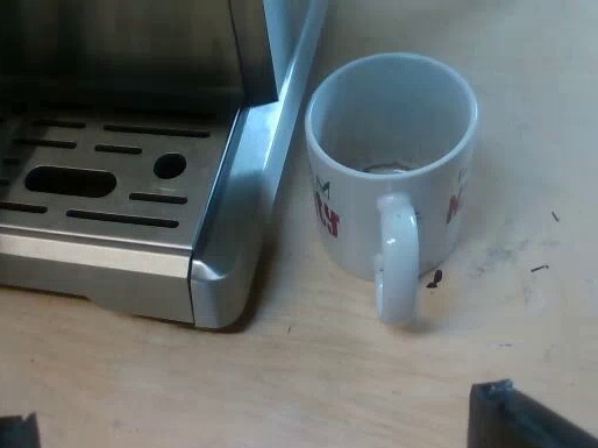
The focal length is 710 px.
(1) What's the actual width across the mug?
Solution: The mug: about 3.2 inches.
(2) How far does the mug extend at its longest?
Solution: About 4.8 inches, I think.
